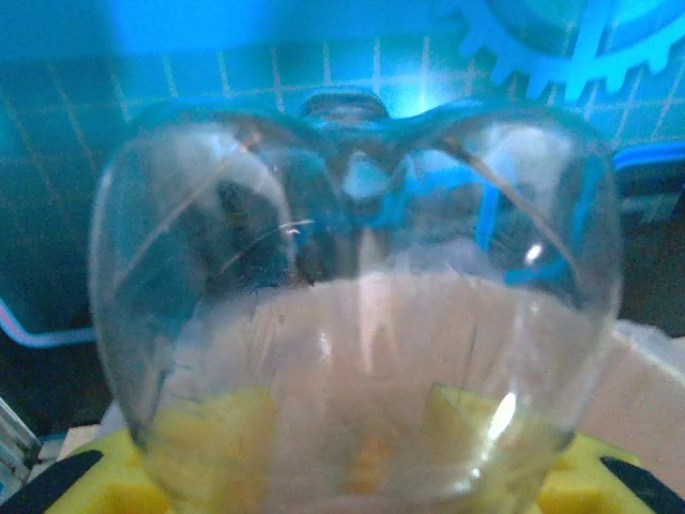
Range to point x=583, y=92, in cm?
Approximately 34.7 cm
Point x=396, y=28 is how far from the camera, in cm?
Approximately 29.7 cm
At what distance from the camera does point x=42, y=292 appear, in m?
Approximately 0.381 m
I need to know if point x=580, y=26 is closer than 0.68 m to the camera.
Yes
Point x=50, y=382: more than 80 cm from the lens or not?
No
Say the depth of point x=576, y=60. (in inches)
Approximately 13.0 in
